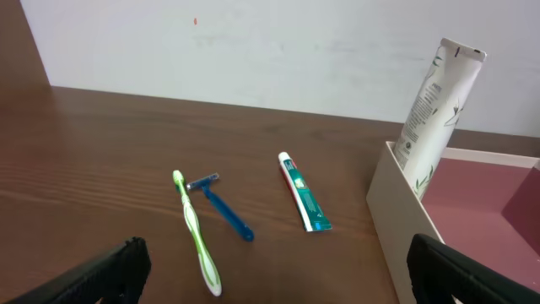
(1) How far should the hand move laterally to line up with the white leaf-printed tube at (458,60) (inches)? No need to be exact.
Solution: 7 inches to the right
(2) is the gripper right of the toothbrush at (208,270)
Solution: yes
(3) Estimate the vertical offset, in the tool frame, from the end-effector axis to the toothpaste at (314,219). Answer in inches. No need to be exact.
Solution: 6 inches down
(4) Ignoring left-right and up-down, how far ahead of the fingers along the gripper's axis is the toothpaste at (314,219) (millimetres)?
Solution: 185 millimetres
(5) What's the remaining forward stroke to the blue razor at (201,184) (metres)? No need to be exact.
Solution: 0.24 metres
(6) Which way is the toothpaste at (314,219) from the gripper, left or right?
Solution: right
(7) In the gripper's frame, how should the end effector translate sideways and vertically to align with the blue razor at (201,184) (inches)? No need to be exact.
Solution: 4 inches to the left and 5 inches down
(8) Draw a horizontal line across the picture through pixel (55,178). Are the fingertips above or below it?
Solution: below
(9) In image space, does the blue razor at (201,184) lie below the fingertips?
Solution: no
